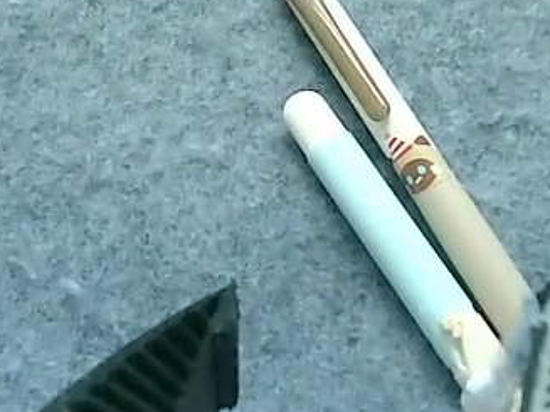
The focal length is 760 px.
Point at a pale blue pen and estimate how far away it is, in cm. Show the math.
Pixel: (421, 279)
Edges: (294, 96), (490, 380)
Size in pixels = sqrt((490 - 294)**2 + (380 - 96)**2) = 345 px
Actual size ~ 7.6 cm
Distance from the camera = focal length * actual size / size in pixels = 760 * 7.6 / 345 = 16.7 cm
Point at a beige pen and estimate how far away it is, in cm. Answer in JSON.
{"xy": [470, 242], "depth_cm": 16.5}
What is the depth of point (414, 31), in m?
0.188
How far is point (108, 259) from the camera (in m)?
0.188
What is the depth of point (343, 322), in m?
0.174
